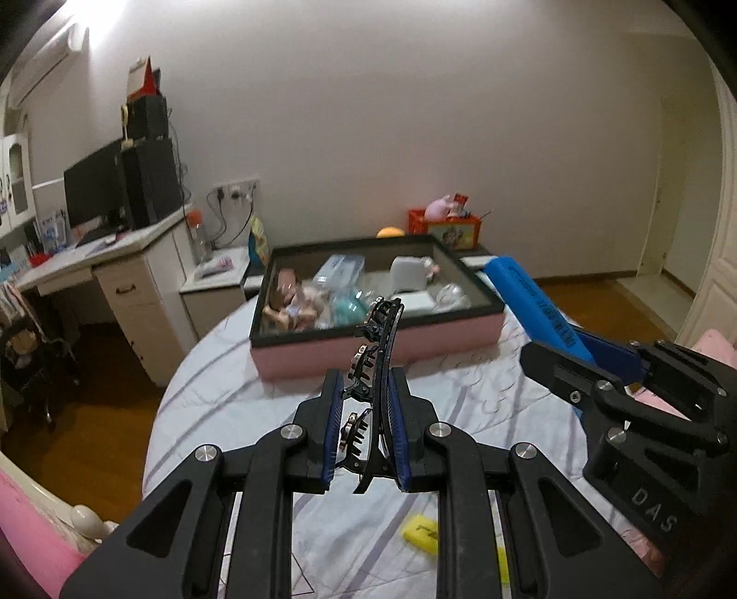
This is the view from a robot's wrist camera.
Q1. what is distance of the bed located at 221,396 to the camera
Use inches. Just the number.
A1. 10.2

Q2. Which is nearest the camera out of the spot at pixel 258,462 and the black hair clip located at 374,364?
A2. spot at pixel 258,462

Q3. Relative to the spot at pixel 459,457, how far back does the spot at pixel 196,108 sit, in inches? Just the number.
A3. 34.5

